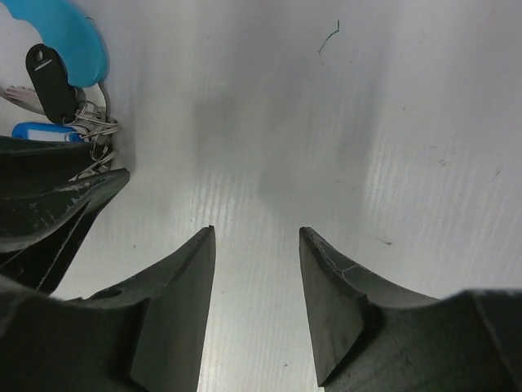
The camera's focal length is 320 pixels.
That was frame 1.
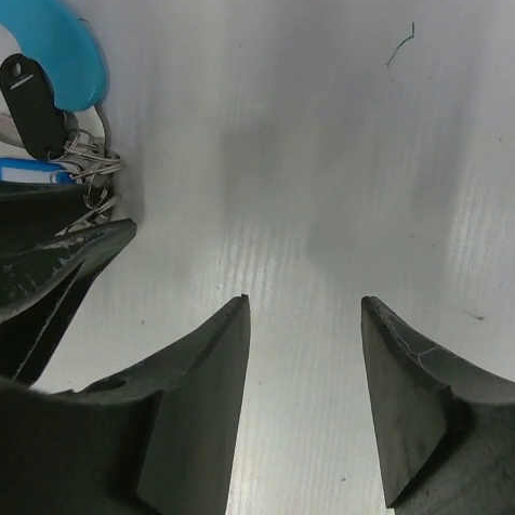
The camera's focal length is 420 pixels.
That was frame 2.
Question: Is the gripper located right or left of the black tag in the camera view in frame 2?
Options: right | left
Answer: right

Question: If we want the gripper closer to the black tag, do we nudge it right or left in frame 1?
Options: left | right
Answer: left

